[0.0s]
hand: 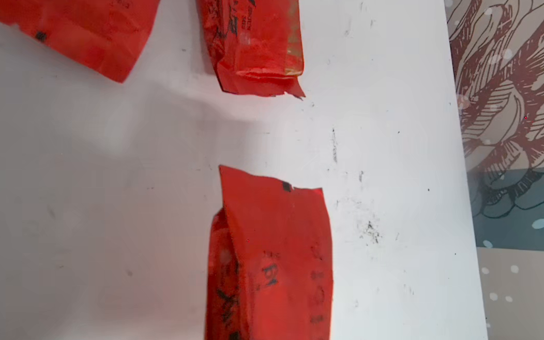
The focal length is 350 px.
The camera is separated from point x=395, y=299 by 0.270 m.
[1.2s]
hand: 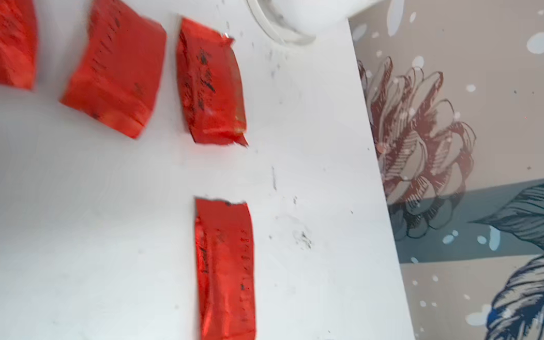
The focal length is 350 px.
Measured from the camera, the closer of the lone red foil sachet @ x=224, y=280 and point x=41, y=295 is point x=41, y=295.
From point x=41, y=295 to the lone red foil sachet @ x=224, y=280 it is 0.117 m.
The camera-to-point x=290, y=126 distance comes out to 0.377 m.
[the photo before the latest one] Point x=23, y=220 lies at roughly 0.114 m from the camera.
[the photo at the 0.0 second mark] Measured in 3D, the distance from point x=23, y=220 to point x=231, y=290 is 0.078 m.
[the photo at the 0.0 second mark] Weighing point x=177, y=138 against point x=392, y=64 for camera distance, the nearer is point x=177, y=138.
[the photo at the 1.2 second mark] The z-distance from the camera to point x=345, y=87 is 0.482 m.
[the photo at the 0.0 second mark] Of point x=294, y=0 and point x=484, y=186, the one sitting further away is point x=484, y=186.
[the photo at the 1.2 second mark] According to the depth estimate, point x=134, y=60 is 0.229 m from the camera.
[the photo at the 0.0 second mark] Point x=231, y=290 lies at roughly 0.095 m from the camera.
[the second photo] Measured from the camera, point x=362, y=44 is 0.609 m away.
